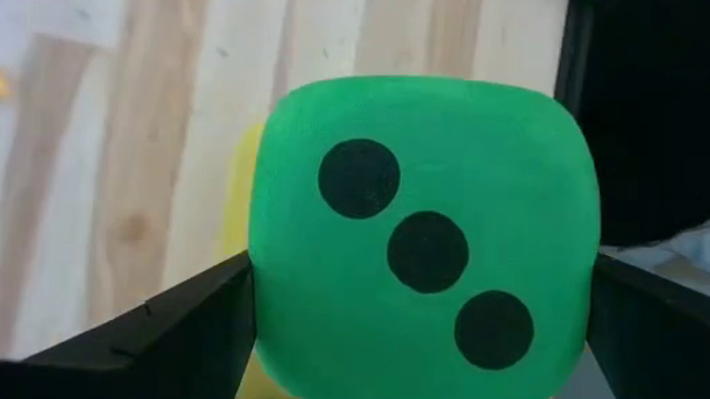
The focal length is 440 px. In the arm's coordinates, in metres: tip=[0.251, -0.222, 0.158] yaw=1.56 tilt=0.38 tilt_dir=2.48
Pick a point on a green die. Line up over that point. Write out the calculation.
Green die: pixel (425, 219)
Where the gripper would land: (420, 264)
Gap right in the picture ≈ -0.004 m
Gap up in the picture ≈ 0.014 m
Picture right, in the arm's axes = (cos(yaw), sin(yaw)) = (cos(1.56), sin(1.56)) = (0.011, 1.000)
Picture up, in the arm's axes = (-sin(yaw), cos(yaw)) = (-1.000, 0.011)
Move = gap right · picture right + gap up · picture up = -0.004 · (0.011, 1.000) + 0.014 · (-1.000, 0.011) = (-0.014, -0.004) m
Target = tip + move = (0.251, -0.222) + (-0.014, -0.004) = (0.237, -0.226) m
Length of the move = √((-0.014)² + (-0.004)²) = 0.015 m
Lined up already (within 0.02 m)? 0.015 < 0.02, so yes
